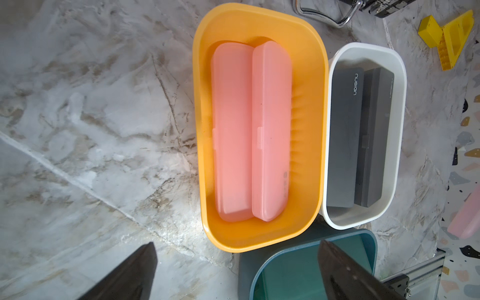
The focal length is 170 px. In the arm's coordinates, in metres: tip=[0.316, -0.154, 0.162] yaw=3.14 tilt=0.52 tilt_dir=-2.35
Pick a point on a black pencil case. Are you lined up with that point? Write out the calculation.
Black pencil case: pixel (345, 135)
Spot straight below the gripper: (207, 199)
Offset right in the picture ~ 0.213 m
Offset up in the picture ~ 0.061 m
Picture right, in the arm's axes = (cos(yaw), sin(yaw)) = (cos(3.14), sin(3.14)) = (-1.000, 0.002)
Picture up, in the arm's axes = (-sin(yaw), cos(yaw)) = (-0.002, -1.000)
Move = offset right * picture right + offset up * picture up = 0.213 * (-1.000, 0.002) + 0.061 * (-0.002, -1.000) = (-0.213, -0.061) m
Target = tip + move = (0.316, -0.154) + (-0.213, -0.061) = (0.103, -0.215) m
Length of the move = sqrt((-0.213)**2 + (-0.061)**2) = 0.222 m
Lined up (within 0.02 m)? 0.222 >= 0.02, so no
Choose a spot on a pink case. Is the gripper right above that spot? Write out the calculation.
Pink case: pixel (270, 130)
Spot straight below the gripper: (207, 199)
Offset right in the picture ~ 0.089 m
Offset up in the picture ~ 0.068 m
Picture right, in the arm's axes = (cos(yaw), sin(yaw)) = (cos(3.14), sin(3.14)) = (-1.000, 0.002)
Picture up, in the arm's axes = (-sin(yaw), cos(yaw)) = (-0.002, -1.000)
Move = offset right * picture right + offset up * picture up = 0.089 * (-1.000, 0.002) + 0.068 * (-0.002, -1.000) = (-0.089, -0.068) m
Target = tip + move = (0.316, -0.154) + (-0.089, -0.068) = (0.227, -0.222) m
Length of the move = sqrt((-0.089)**2 + (-0.068)**2) = 0.112 m
Lined up (within 0.02 m)? 0.112 >= 0.02, so no
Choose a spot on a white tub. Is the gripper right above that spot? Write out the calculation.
White tub: pixel (400, 77)
Spot straight below the gripper: (207, 199)
Offset right in the picture ~ 0.308 m
Offset up in the picture ~ 0.145 m
Picture right, in the arm's axes = (cos(yaw), sin(yaw)) = (cos(3.14), sin(3.14)) = (-1.000, 0.002)
Picture up, in the arm's axes = (-sin(yaw), cos(yaw)) = (-0.002, -1.000)
Move = offset right * picture right + offset up * picture up = 0.308 * (-1.000, 0.002) + 0.145 * (-0.002, -1.000) = (-0.308, -0.144) m
Target = tip + move = (0.316, -0.154) + (-0.308, -0.144) = (0.008, -0.298) m
Length of the move = sqrt((-0.308)**2 + (-0.144)**2) = 0.340 m
Lined up (within 0.02 m)? 0.340 >= 0.02, so no
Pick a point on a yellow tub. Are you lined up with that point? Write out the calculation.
Yellow tub: pixel (309, 51)
Spot straight below the gripper: (207, 199)
Offset right in the picture ~ 0.135 m
Offset up in the picture ~ 0.160 m
Picture right, in the arm's axes = (cos(yaw), sin(yaw)) = (cos(3.14), sin(3.14)) = (-1.000, 0.002)
Picture up, in the arm's axes = (-sin(yaw), cos(yaw)) = (-0.002, -1.000)
Move = offset right * picture right + offset up * picture up = 0.135 * (-1.000, 0.002) + 0.160 * (-0.002, -1.000) = (-0.135, -0.160) m
Target = tip + move = (0.316, -0.154) + (-0.135, -0.160) = (0.181, -0.314) m
Length of the move = sqrt((-0.135)**2 + (-0.160)**2) = 0.209 m
Lined up (within 0.02 m)? 0.209 >= 0.02, so no
